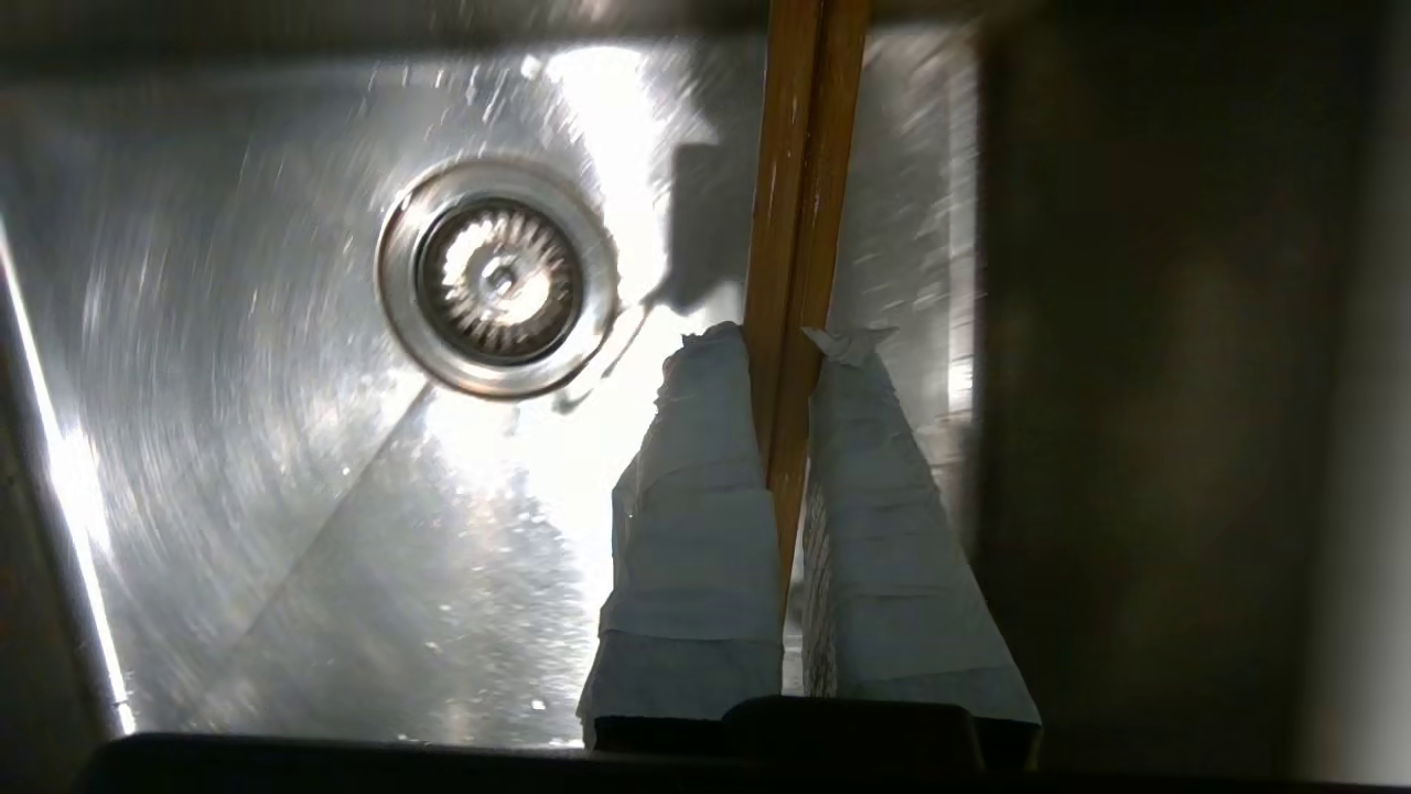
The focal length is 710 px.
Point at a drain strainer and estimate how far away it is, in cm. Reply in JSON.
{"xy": [497, 277], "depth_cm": 35.3}
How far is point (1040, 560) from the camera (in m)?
0.318
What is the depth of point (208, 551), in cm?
37.3
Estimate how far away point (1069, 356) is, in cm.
29.6
